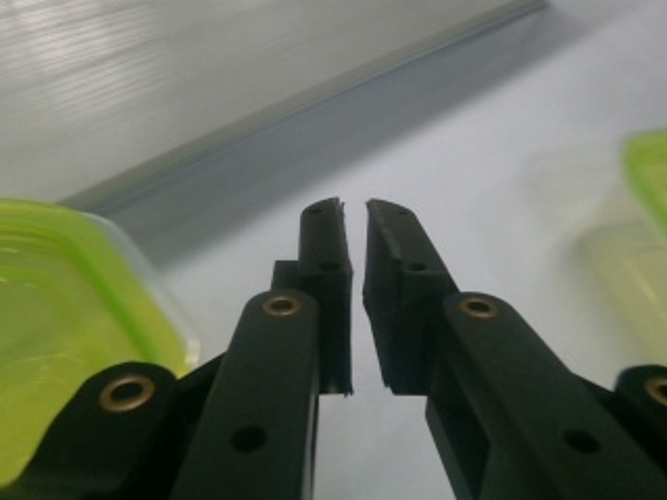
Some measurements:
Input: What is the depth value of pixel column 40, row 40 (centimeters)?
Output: Roughly 20.9 cm.
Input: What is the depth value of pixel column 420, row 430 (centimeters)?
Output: Roughly 16.0 cm.
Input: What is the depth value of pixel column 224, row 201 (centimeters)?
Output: Roughly 19.7 cm.
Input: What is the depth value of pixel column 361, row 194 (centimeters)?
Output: Roughly 21.2 cm.
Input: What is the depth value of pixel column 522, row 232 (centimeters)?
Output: Roughly 21.6 cm.
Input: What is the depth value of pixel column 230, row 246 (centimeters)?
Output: Roughly 18.5 cm.
